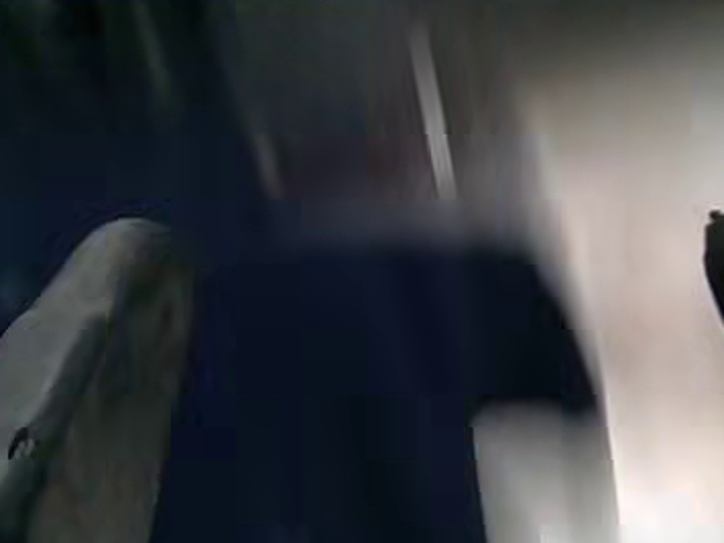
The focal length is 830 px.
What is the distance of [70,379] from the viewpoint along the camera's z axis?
0.066m

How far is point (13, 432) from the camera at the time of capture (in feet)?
0.222

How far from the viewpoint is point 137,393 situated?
3.14 inches

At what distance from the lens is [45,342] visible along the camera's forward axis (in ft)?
0.214

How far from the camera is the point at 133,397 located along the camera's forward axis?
8.0 centimetres

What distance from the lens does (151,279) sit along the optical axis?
75 millimetres

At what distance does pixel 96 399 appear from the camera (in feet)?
0.232
